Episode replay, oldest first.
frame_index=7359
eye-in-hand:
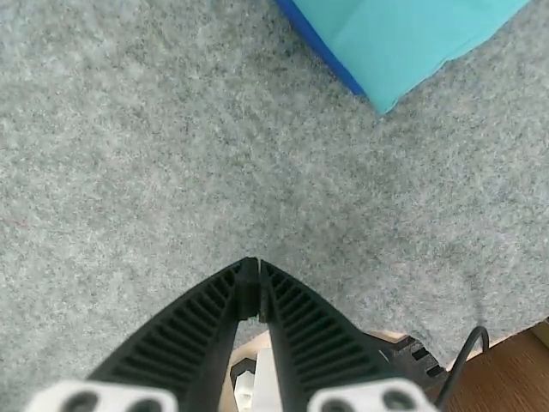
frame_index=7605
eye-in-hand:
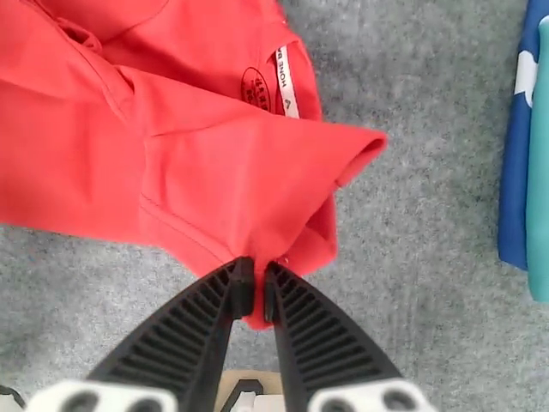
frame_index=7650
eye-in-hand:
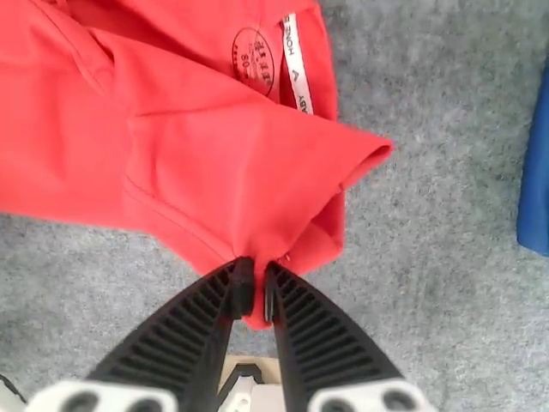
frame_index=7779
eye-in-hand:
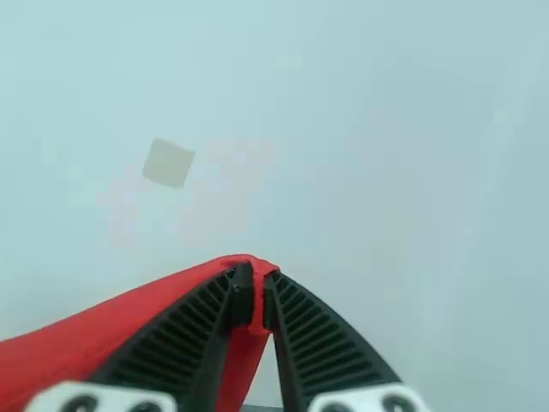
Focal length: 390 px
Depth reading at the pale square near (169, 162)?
51.6 cm.

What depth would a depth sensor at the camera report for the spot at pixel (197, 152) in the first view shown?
21.5 cm.

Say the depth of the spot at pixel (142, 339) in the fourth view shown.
9.1 cm.

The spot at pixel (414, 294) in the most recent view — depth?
62.3 cm.

